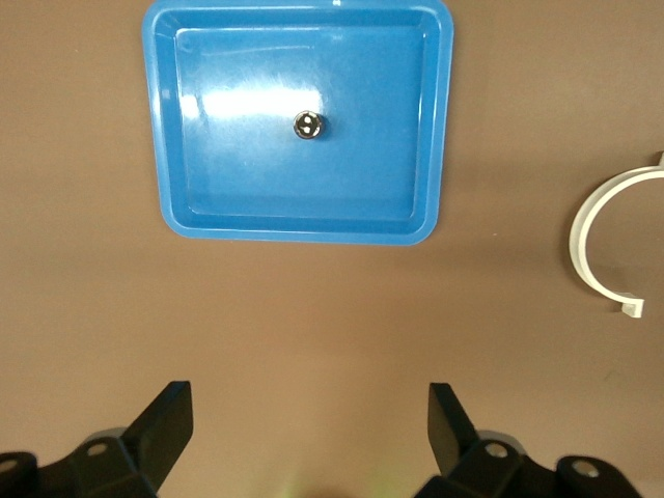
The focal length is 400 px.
Tell me which of point (430, 46) and point (457, 362) is more distant from the lens. -> Point (457, 362).
Tell me the distance from the viewpoint to the blue tray at pixel (302, 231). -> 19.2 inches.
Which has more distance from the camera: point (279, 431) or point (91, 114)? -> Point (279, 431).
Distance from camera to point (101, 393) minus distance to point (623, 56): what is it? -> 7.3 inches.
Taking depth into account, what's the distance between the blue tray at pixel (302, 231) and point (91, 114)? -> 11.7 inches.
